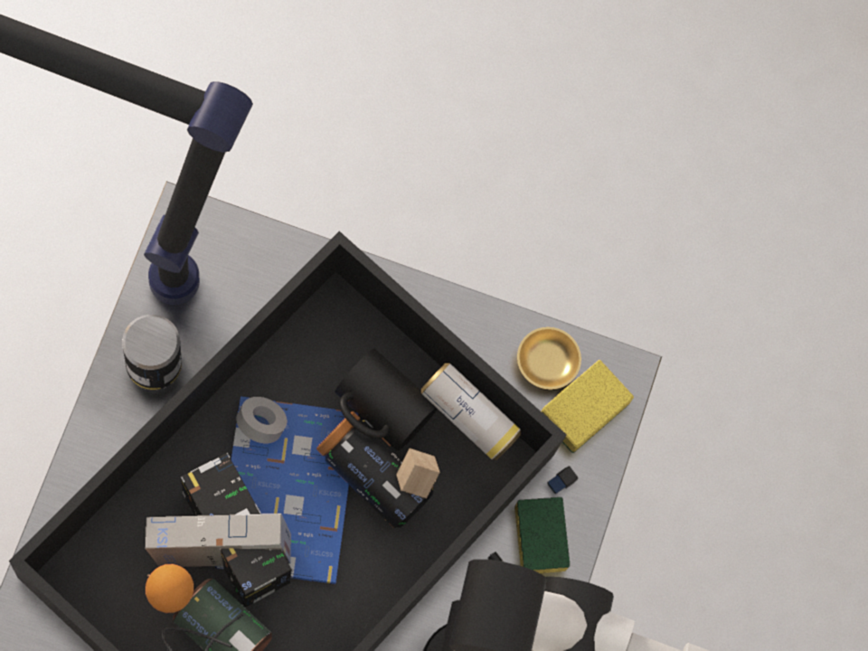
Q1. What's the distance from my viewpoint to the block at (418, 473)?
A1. Looks like 2.76 m.

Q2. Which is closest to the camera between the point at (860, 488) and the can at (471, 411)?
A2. The can at (471, 411) is closer to the camera.

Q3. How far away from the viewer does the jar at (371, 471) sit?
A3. The depth is 2.80 m.

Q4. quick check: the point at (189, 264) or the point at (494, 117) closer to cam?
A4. The point at (189, 264) is in front.

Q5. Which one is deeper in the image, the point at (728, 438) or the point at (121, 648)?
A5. Probably the point at (728, 438).

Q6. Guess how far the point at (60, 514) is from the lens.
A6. Maybe 2.71 m.

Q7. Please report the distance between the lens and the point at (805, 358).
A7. I'd say 3.87 m.

